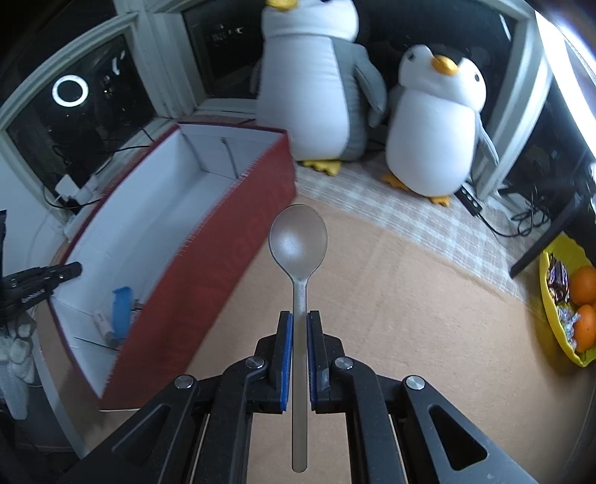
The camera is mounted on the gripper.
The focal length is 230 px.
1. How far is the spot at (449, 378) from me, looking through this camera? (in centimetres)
Estimated at 17.8cm.
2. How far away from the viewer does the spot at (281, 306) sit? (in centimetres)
Roughly 23.2cm.
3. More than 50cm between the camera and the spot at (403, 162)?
nope
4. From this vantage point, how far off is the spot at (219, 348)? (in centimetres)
Its depth is about 21.5cm.
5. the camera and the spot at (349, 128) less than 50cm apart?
yep
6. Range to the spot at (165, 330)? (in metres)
0.157m from the camera.
